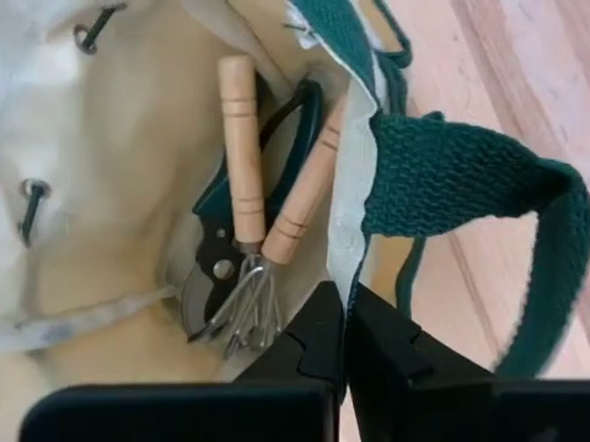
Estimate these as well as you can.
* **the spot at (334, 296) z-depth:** 0.092m.
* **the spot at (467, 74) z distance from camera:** 0.218m.
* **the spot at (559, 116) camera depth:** 0.208m.
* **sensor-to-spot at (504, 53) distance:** 0.214m.
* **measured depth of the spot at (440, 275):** 0.220m.
